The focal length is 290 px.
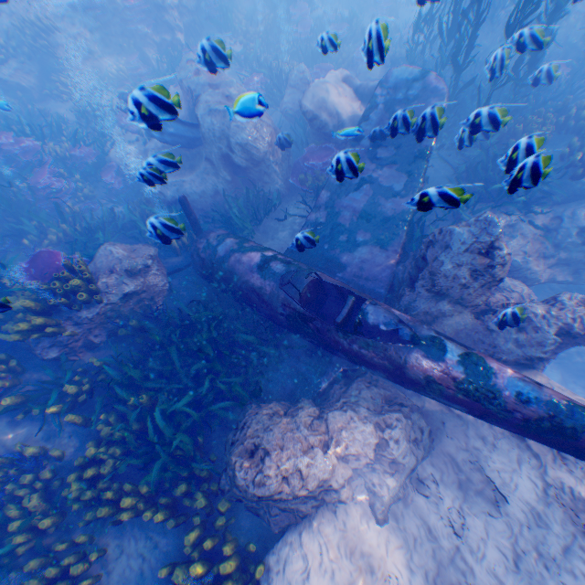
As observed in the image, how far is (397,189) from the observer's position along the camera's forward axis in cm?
688

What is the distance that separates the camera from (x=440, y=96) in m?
7.04

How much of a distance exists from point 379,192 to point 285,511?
21.8 feet

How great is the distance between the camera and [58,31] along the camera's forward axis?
11.7m

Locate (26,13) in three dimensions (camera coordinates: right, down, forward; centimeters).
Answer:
(-1070, -1125, 1179)

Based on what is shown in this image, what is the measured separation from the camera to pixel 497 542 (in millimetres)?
3980

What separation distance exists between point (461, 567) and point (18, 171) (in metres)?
15.5

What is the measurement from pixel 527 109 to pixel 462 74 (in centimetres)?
290

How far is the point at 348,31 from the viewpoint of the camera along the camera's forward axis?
15289mm

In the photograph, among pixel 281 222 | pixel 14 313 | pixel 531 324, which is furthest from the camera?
pixel 281 222

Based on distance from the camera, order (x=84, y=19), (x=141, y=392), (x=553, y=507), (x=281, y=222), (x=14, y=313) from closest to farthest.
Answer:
(x=553, y=507), (x=141, y=392), (x=14, y=313), (x=281, y=222), (x=84, y=19)

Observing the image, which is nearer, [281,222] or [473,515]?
[473,515]

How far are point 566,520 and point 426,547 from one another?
1.87 m

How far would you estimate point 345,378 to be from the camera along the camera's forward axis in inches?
226

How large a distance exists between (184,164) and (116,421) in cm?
813

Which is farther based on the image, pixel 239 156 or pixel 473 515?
pixel 239 156

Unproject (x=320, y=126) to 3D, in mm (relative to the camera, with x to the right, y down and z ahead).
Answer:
(847, -5043, 8891)

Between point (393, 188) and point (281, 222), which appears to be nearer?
point (393, 188)

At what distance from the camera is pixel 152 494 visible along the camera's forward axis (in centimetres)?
496

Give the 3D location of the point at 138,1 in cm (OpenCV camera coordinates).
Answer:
(-637, -1204, 1210)

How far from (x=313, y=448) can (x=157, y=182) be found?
447 centimetres

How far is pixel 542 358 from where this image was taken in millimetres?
5004

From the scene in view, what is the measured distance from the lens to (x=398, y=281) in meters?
6.22
